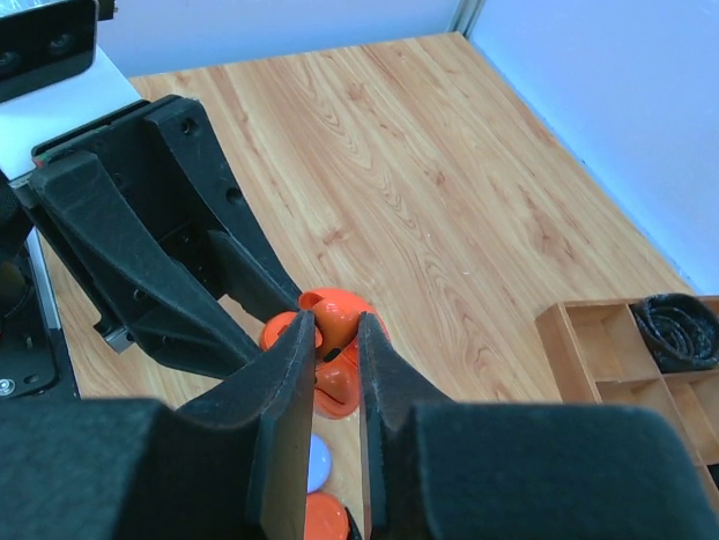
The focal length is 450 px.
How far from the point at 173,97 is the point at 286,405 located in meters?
0.15

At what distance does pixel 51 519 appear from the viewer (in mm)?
29

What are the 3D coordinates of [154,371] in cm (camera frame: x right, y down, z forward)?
(-18.6, 9.2, 40.5)

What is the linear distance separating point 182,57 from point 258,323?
41.9cm

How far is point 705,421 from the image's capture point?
498 mm

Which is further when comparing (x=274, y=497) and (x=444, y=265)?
(x=444, y=265)

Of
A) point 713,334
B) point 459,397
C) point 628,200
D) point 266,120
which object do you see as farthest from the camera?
point 628,200

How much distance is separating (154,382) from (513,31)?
755mm

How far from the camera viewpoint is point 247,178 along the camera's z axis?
1.767 ft

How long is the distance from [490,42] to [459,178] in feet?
1.14

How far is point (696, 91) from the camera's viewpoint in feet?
1.82

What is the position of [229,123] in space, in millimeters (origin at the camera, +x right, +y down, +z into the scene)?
(-168, -190, 577)

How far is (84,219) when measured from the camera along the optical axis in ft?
0.50

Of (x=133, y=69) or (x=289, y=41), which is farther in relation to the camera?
(x=289, y=41)

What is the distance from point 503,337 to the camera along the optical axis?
19.78 inches

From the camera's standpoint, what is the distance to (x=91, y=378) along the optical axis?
39.1cm

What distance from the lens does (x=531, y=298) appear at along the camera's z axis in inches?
21.16

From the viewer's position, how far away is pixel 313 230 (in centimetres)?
52.0

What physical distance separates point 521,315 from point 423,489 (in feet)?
1.72

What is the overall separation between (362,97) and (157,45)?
28.7cm

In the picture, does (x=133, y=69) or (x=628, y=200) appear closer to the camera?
(x=133, y=69)

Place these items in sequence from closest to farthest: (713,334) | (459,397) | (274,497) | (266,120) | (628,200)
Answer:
(274,497)
(459,397)
(713,334)
(266,120)
(628,200)

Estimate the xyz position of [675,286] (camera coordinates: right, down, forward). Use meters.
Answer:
(0.425, 0.022, 0.601)
